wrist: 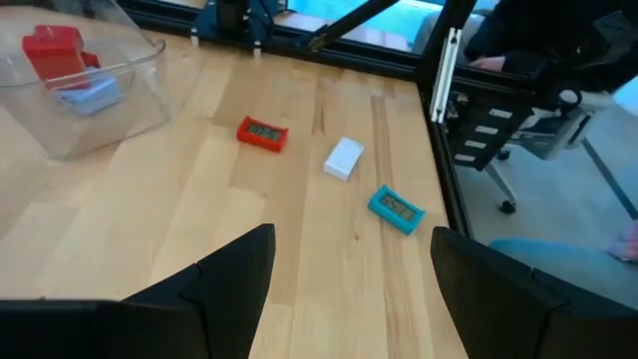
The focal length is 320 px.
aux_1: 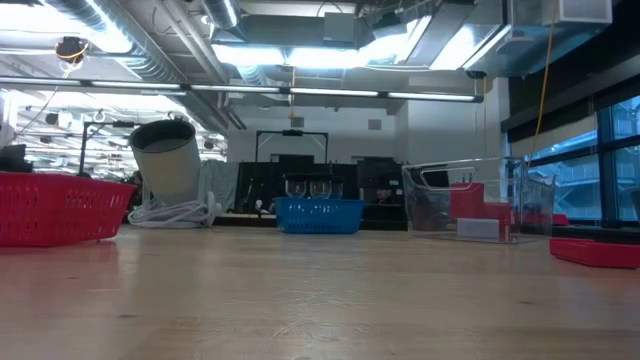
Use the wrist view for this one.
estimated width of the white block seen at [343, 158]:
1.4 inches.
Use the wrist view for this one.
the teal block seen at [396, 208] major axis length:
2.6 inches.
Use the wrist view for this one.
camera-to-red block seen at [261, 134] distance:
17.1 inches.
